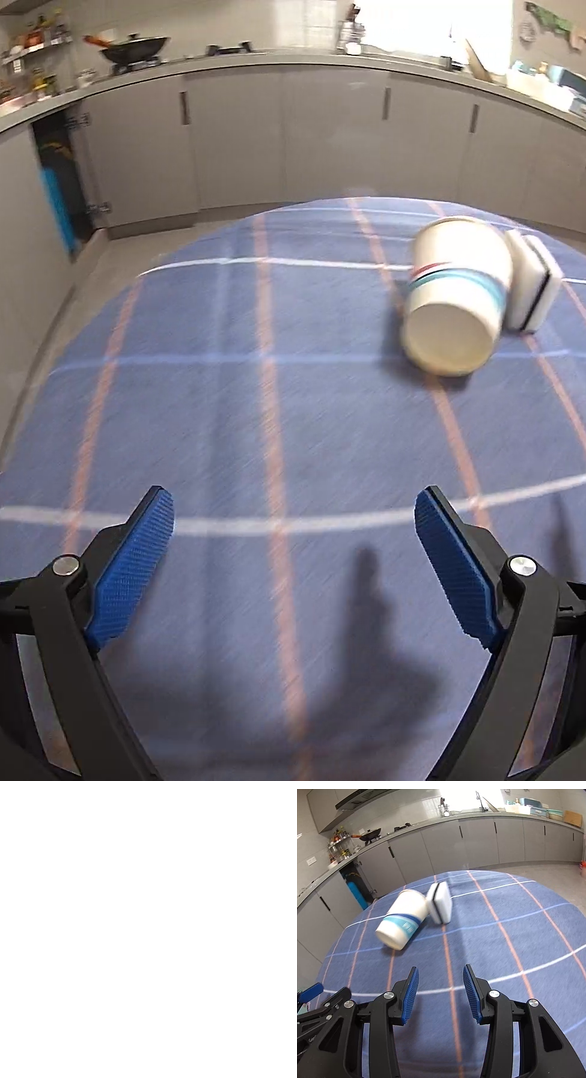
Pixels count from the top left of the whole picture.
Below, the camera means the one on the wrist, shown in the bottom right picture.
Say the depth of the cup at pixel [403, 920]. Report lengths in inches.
roughly 7.8 in
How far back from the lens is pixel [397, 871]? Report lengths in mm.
roughly 1494 mm
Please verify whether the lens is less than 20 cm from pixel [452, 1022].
yes
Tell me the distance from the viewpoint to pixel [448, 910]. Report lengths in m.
roughly 0.234 m
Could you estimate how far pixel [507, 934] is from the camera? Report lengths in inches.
roughly 7.3 in
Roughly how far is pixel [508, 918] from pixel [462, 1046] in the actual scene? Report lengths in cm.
roughly 19.5 cm
